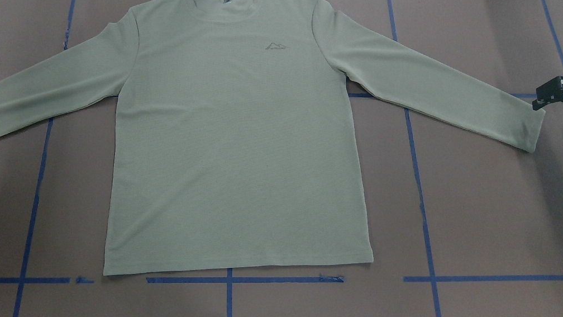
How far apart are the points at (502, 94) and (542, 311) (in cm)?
46.0
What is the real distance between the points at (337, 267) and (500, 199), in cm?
38.2
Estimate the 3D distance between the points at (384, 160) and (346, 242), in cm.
20.3
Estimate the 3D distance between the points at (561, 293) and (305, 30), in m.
0.76
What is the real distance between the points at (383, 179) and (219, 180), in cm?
35.0
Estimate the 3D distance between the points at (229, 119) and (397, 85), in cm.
39.9
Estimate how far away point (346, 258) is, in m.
0.77
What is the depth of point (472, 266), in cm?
77.2
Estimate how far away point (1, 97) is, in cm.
89.0
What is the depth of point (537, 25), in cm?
97.8
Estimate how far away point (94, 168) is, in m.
0.83
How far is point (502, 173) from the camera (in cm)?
83.8
